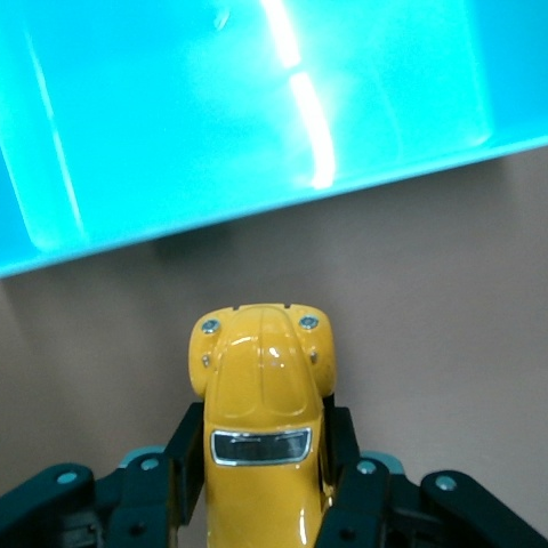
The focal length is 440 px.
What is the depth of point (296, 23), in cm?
26.6
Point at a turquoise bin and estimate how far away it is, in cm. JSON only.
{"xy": [96, 125], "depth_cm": 26.9}
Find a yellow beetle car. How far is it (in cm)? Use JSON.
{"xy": [262, 359], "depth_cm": 13.1}
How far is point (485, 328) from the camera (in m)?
0.29
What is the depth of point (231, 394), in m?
0.13
